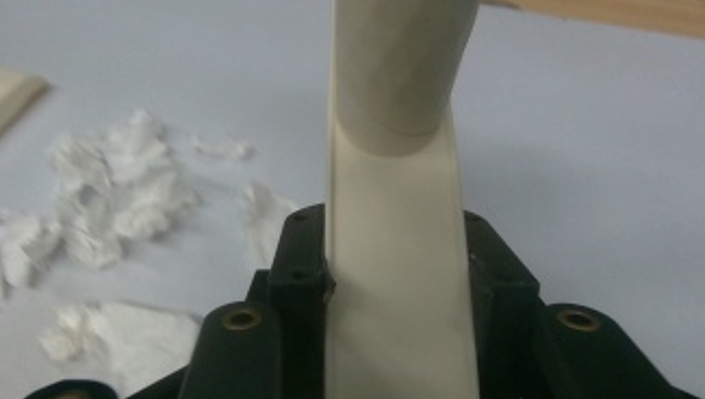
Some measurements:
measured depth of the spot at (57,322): 9 inches
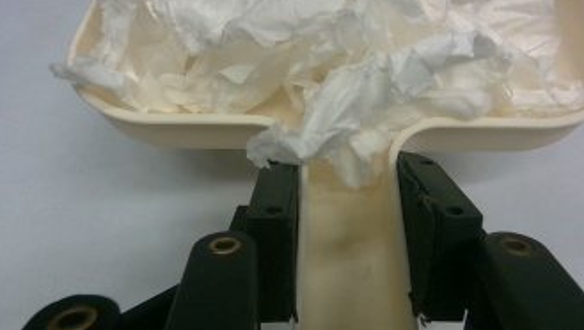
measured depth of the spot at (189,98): 5 inches
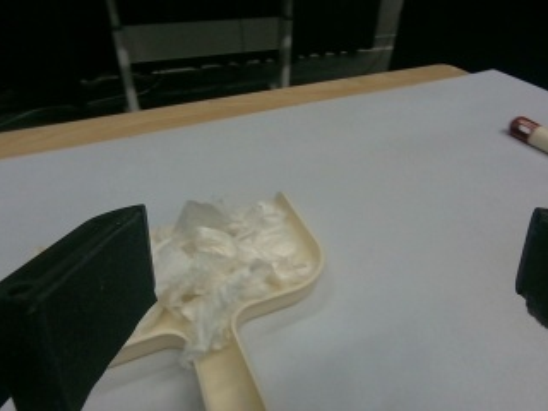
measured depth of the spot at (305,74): 88 inches
